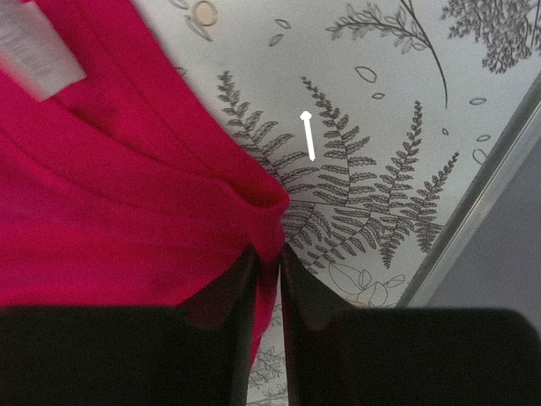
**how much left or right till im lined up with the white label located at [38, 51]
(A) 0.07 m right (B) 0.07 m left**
(B) 0.07 m left

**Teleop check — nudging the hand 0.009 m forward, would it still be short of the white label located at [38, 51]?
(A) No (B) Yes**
(B) Yes

